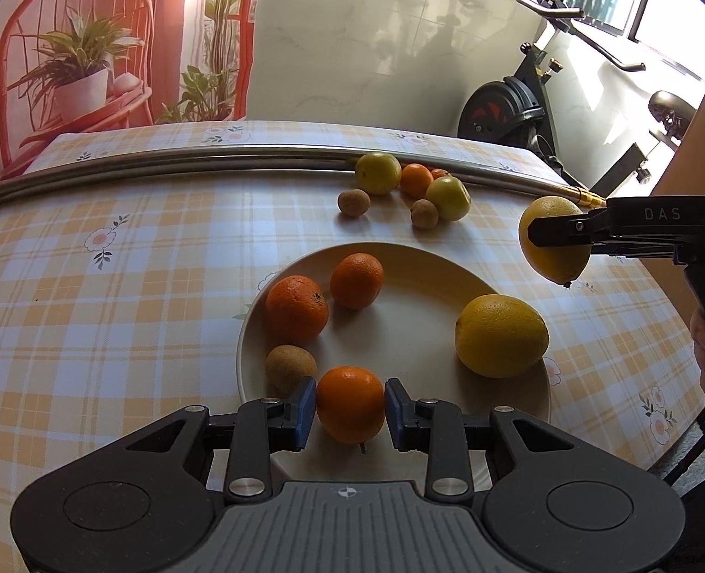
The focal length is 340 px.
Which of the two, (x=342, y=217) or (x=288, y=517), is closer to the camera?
(x=288, y=517)

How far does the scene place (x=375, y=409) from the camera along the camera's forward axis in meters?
0.14

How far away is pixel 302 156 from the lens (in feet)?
1.14

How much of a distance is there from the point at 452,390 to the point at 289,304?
116mm

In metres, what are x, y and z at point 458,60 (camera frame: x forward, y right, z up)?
(1.297, 0.491, 1.055)

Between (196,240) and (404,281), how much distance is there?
0.560 ft

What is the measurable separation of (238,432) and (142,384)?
0.14m

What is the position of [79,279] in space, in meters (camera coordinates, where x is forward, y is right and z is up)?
(0.210, -0.216, 0.008)

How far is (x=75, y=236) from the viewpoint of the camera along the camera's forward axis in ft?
0.78

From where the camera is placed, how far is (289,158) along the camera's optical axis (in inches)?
13.56

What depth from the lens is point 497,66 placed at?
4.388 feet

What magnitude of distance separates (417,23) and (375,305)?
57.81 inches

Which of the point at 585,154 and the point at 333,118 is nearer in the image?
the point at 585,154

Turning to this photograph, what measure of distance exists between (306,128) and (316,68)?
3.309 ft

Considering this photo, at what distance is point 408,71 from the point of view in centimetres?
130.6

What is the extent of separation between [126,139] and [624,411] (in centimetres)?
66.0

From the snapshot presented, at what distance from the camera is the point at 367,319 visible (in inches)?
9.30

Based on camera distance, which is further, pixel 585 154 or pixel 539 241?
pixel 585 154

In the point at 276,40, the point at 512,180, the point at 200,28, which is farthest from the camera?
the point at 276,40

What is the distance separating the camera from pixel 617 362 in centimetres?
26.3

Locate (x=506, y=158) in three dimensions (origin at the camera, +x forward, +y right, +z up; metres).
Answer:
(0.553, 0.279, 0.234)

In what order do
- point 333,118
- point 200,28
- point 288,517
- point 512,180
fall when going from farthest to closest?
point 333,118
point 200,28
point 512,180
point 288,517

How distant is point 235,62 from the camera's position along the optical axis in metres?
0.91
